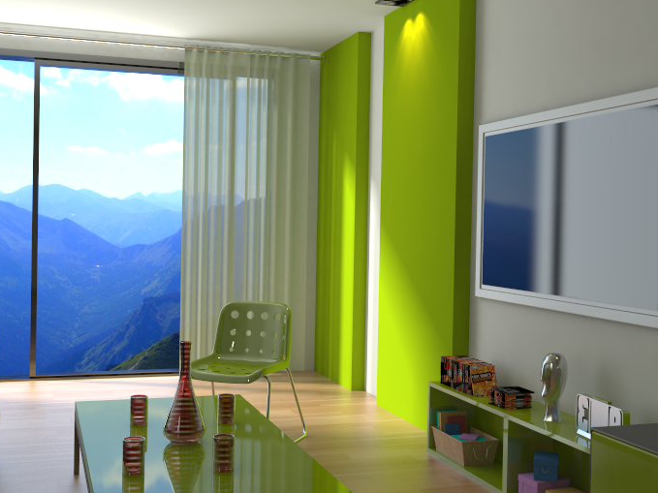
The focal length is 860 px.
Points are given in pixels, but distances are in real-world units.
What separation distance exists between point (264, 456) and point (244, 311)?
189cm

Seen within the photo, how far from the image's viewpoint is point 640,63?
137 inches

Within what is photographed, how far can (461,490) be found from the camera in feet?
13.1

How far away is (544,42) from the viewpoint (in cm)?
415

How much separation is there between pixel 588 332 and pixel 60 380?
4.22m

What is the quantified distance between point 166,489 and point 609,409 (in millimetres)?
1716

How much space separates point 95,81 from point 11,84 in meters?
1.17

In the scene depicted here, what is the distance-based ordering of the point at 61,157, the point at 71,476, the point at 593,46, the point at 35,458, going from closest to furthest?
the point at 593,46
the point at 71,476
the point at 35,458
the point at 61,157

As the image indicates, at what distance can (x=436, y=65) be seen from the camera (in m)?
5.03

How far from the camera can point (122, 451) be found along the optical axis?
2.95m

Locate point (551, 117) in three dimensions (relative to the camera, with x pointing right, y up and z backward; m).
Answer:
(1.04, 0.60, -4.02)

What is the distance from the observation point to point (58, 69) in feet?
40.5

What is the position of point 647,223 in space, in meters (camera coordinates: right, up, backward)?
(1.25, 0.09, -3.39)

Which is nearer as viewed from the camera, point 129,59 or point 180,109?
point 129,59

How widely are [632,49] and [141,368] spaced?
10.4m

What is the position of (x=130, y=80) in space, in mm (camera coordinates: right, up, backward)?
(-2934, 2447, -12622)

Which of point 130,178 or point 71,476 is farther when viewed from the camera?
point 130,178

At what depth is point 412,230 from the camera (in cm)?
533

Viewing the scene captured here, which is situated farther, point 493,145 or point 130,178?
point 130,178

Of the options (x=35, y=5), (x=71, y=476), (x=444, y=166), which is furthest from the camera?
(x=35, y=5)

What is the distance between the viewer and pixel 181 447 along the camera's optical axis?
3308 mm

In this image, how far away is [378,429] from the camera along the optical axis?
5.15m

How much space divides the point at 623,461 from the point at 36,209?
5.03m
